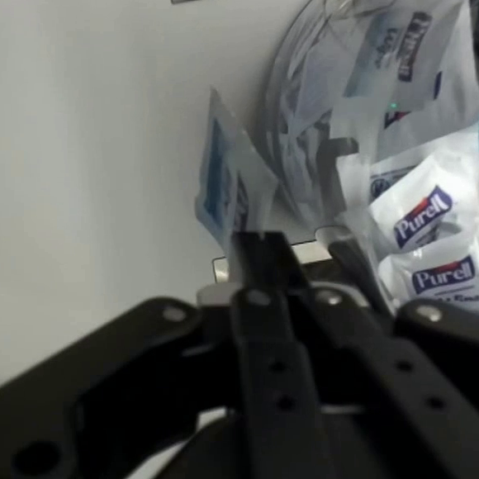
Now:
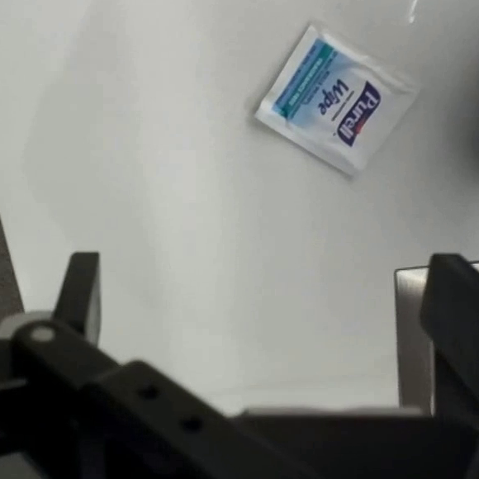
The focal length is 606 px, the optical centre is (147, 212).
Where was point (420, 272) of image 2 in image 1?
[226, 258]
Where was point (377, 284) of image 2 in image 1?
[204, 276]
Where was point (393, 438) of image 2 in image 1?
on the gripper
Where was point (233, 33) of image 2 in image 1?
[87, 106]
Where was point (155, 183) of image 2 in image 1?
[43, 210]
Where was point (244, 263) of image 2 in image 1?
[110, 262]
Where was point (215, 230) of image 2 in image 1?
[88, 240]
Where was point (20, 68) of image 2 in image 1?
out of view
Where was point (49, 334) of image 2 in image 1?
on the gripper
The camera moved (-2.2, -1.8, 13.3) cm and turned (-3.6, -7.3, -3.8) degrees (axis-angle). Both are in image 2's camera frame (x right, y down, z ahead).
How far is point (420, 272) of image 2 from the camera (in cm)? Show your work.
In image 1: (226, 258)
Lens distortion: small
Without the rotation = (226, 258) rotated by (3.6, 7.3, 3.8) degrees = (304, 228)
Shift in x = 304 - 420 = -116 px
Pixels from centre = 304 - 147 = 157 px
Depth = (focal length × move right - pixels from centre × move ahead) / shift = (606 × (-2.2) - 157 × 13.3) / (-116) = (-1333.2 - 2088.1) / (-116) = -3421.3 / (-116) = 29.5 cm
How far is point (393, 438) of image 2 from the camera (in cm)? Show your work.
In image 1: it moves with the camera, so can't triangulate
Estimated depth ≈ 9.0 cm
